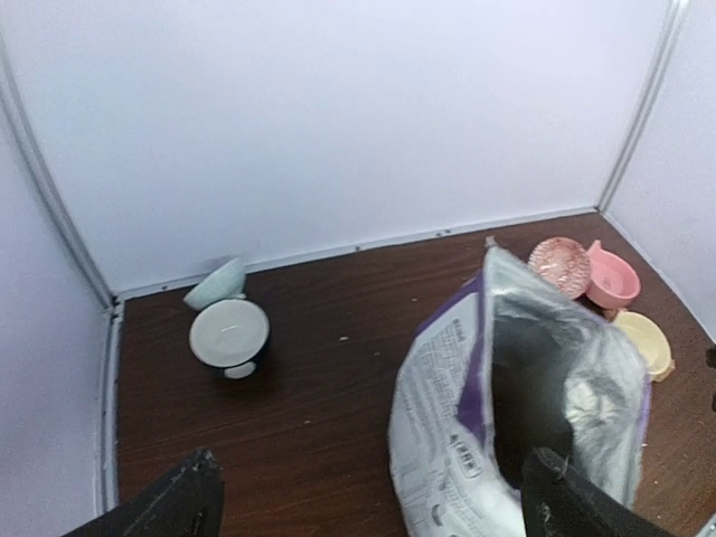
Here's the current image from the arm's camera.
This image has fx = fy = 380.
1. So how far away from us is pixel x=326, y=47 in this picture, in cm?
44.6 cm
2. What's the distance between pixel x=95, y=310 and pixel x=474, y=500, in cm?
65.8 cm
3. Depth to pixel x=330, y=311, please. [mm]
591 mm
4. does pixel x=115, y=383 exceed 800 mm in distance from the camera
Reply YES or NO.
NO
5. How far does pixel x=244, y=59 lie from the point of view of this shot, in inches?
16.6 in
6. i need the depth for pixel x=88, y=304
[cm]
52.9 cm
